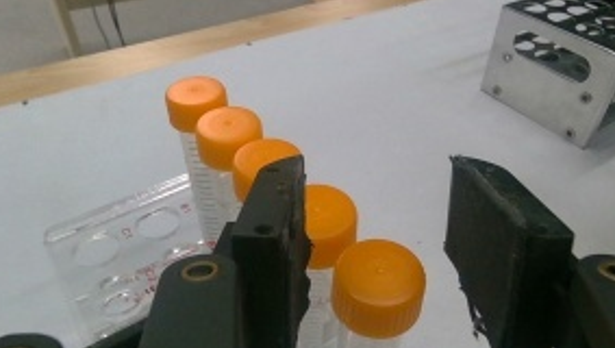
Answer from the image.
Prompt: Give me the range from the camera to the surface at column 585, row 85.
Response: From the lens, the surface at column 585, row 85 is about 319mm away.

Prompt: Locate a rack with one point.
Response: column 114, row 255

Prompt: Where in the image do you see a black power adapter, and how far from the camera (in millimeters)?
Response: I can't see the black power adapter here.

